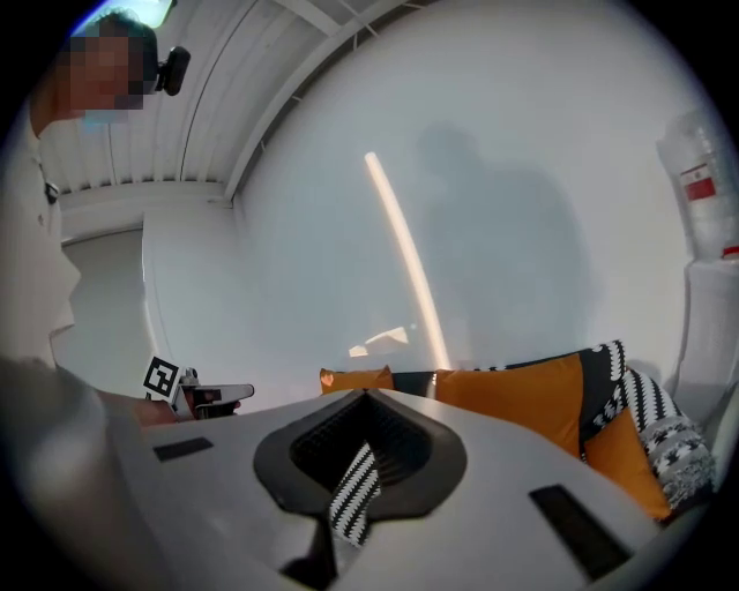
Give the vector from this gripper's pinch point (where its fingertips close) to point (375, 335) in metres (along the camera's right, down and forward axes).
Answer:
(0.041, 0.144, 0.827)

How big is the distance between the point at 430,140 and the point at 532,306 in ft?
2.482

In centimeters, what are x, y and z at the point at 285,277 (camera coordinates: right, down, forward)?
(-65.6, -16.8, 129.0)

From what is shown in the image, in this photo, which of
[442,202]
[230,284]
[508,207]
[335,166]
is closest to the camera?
[508,207]

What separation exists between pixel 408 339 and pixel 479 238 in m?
0.542

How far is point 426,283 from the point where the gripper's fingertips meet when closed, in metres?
0.666

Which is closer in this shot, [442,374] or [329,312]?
[442,374]

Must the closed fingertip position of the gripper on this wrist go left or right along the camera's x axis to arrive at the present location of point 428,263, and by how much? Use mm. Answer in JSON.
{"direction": "right", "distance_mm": 251}

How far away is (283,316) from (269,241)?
2.162ft

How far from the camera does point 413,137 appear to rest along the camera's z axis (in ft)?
1.892

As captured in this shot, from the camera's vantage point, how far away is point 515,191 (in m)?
0.441

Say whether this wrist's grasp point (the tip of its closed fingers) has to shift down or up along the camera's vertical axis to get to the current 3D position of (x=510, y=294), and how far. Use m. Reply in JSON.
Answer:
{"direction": "up", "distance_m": 0.068}

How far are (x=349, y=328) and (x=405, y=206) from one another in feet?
2.384

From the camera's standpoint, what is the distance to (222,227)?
4.618ft

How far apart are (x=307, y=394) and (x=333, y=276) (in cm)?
123.1

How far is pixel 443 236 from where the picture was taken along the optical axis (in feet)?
2.062

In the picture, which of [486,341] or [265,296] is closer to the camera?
[486,341]

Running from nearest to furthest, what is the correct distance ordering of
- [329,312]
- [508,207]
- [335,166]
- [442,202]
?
[508,207], [442,202], [335,166], [329,312]

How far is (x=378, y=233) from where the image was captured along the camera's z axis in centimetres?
78.8

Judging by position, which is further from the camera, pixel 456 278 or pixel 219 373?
pixel 219 373

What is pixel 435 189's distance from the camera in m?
0.598

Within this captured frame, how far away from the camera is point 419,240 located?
0.689 metres

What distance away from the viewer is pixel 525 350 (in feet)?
1.722

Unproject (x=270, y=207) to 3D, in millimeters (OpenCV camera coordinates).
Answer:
(-813, -758, 1233)

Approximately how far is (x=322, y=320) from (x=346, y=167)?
935 millimetres

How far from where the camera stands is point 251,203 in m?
1.413

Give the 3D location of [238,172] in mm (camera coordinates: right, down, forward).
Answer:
(-1246, -1205, 1213)
